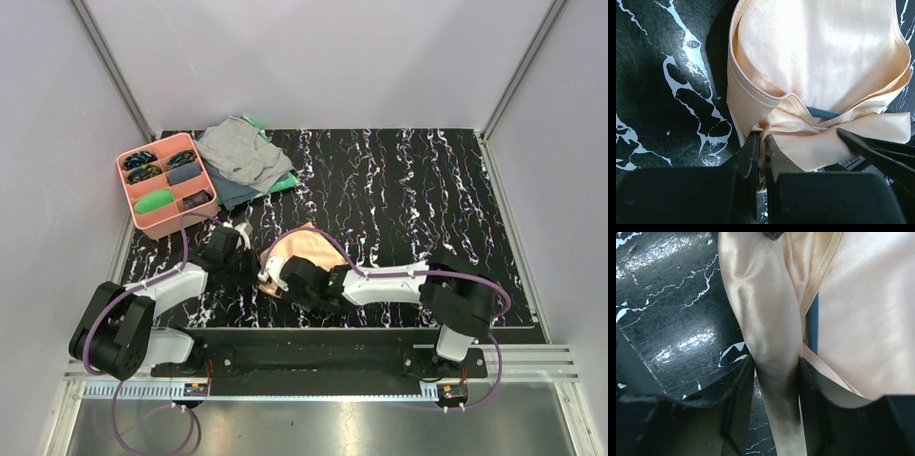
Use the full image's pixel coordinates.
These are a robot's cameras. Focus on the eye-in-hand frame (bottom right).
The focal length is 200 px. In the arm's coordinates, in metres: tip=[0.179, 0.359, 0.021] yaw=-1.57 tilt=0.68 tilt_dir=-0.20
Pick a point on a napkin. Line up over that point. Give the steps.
Napkin: pixel (771, 338)
Spot straight below the gripper: (775, 361)
Offset right in the picture ~ -0.005 m
Offset up in the picture ~ 0.021 m
Picture right, in the arm's axes = (cos(yaw), sin(yaw)) = (cos(-1.57), sin(-1.57)) = (0.001, -1.000)
Picture up, in the arm's axes = (-sin(yaw), cos(yaw)) = (1.000, 0.001)
Move = offset right * picture right + offset up * picture up = -0.005 * (0.001, -1.000) + 0.021 * (1.000, 0.001) = (0.021, 0.005) m
Target = tip + move = (0.179, 0.359) + (0.021, 0.005) = (0.200, 0.364) m
Length of the move = sqrt(0.021**2 + 0.005**2) = 0.022 m
Lined up to begin with (within 0.02 m)? 0.022 >= 0.02, so no
